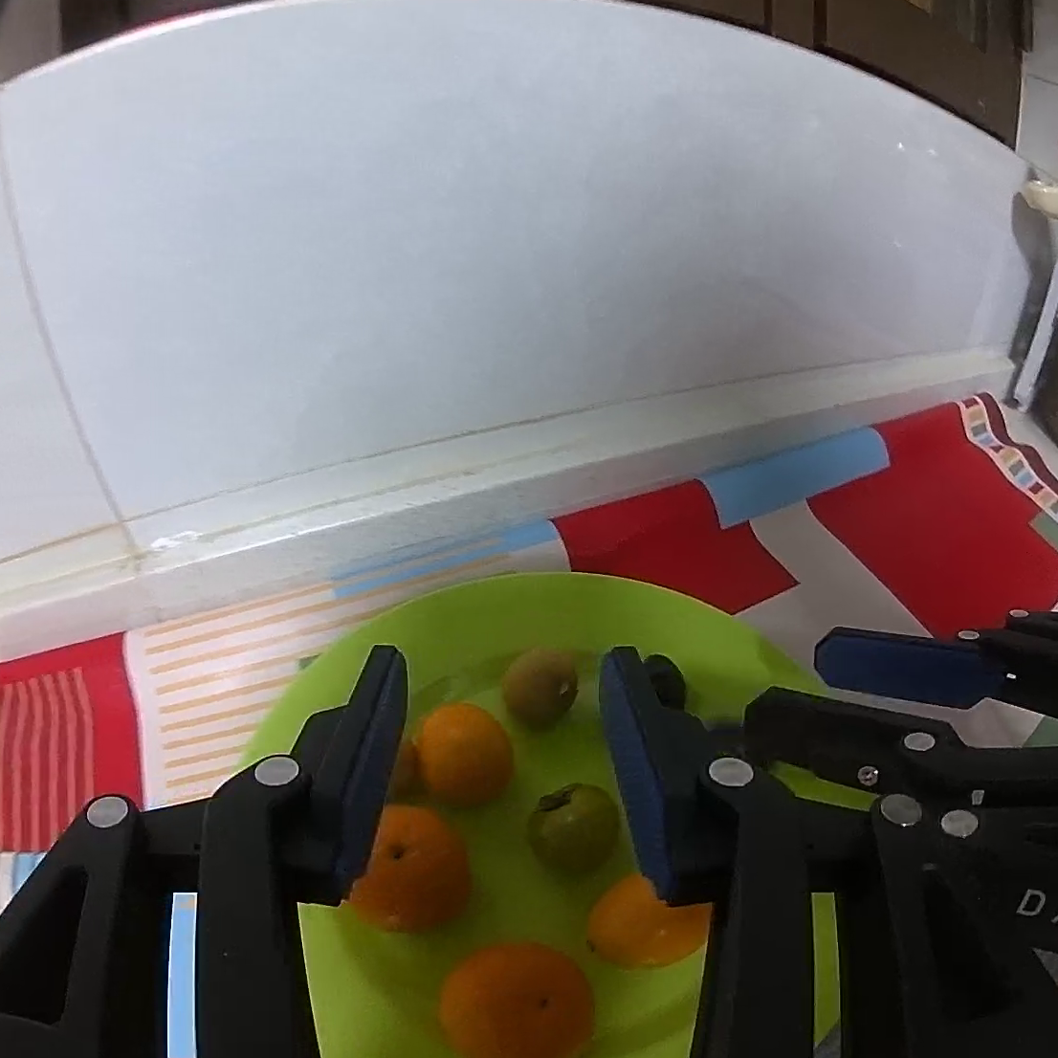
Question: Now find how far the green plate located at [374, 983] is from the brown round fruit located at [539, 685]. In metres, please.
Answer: 0.117

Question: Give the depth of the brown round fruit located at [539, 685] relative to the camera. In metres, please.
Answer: 0.200

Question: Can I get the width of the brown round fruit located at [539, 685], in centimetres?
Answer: 2.7

